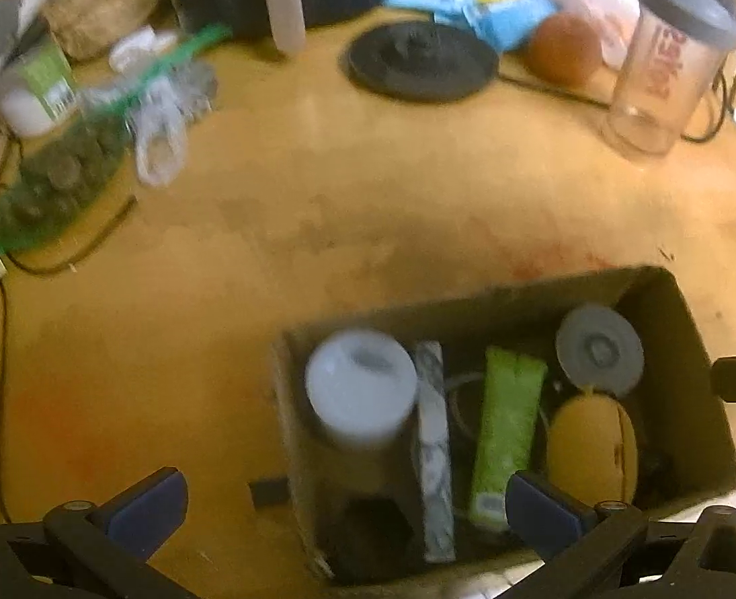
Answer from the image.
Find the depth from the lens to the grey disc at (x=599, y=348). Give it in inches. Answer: About 10.7 in
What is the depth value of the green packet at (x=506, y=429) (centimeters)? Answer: About 24.7 cm
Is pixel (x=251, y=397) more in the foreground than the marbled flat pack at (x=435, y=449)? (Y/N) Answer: N
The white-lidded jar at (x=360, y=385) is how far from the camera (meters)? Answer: About 0.243 m
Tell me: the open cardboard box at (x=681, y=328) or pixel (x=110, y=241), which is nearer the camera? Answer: The open cardboard box at (x=681, y=328)
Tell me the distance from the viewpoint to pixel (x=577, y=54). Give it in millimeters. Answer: About 426 mm
